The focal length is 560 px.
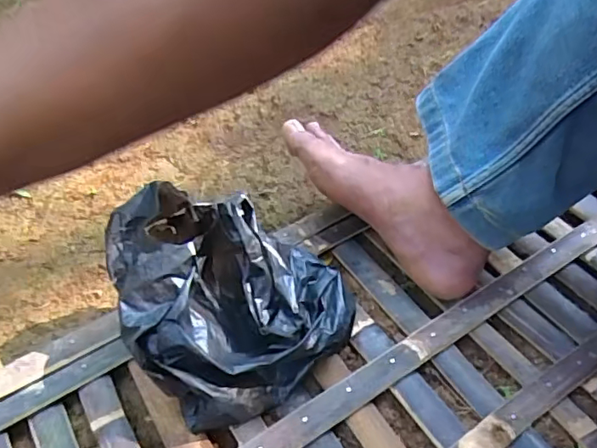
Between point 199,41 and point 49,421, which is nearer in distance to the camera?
point 199,41

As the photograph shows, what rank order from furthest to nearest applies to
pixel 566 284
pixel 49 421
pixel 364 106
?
pixel 364 106 → pixel 566 284 → pixel 49 421

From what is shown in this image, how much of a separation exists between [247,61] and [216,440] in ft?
1.09

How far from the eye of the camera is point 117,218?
1.561ft

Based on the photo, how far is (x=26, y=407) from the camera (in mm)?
481

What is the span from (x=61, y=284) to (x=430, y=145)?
0.41 metres

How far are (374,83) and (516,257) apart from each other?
360 millimetres

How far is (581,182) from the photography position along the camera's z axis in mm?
448

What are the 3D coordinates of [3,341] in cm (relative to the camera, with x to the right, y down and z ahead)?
(-28.5, 11.4, 56.1)

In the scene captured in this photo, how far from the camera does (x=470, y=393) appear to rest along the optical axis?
18.50 inches

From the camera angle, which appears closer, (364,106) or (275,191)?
(275,191)

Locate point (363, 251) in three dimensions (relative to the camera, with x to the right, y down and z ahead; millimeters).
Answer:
(69, 29, 580)

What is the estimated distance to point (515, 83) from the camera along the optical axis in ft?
1.45

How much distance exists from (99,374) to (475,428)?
0.32 metres

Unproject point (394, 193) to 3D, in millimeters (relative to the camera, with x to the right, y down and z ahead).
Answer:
(89, -29, 512)

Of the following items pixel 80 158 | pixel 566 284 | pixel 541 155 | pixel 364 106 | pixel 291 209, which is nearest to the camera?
pixel 80 158

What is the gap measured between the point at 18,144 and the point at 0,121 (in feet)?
0.04

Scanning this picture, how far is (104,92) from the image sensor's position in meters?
0.24

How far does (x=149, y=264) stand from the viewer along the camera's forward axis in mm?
445

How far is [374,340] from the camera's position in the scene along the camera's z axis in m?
0.50

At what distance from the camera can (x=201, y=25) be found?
0.23m

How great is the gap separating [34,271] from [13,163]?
0.40m

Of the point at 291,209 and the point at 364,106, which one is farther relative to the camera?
the point at 364,106
